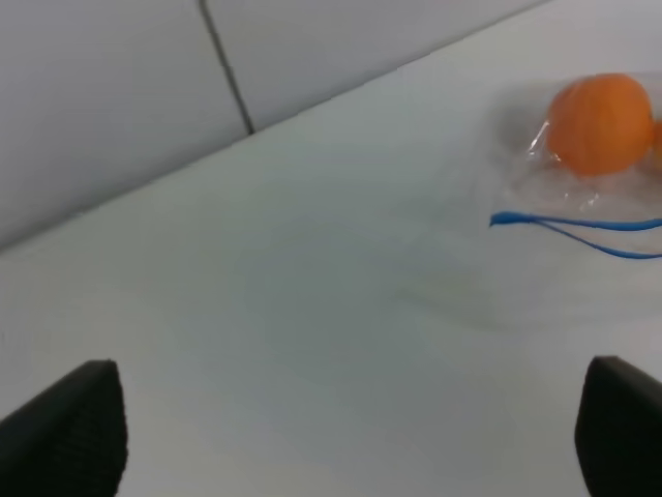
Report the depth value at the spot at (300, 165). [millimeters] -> I'd say 563 millimeters.
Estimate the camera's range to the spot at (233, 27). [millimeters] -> It's about 544 millimeters away.
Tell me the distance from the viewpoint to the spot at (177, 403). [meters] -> Depth: 0.462 meters.
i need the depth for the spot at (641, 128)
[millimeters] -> 471 millimeters from the camera.
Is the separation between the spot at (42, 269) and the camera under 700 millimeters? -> yes
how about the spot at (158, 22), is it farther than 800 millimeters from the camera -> no
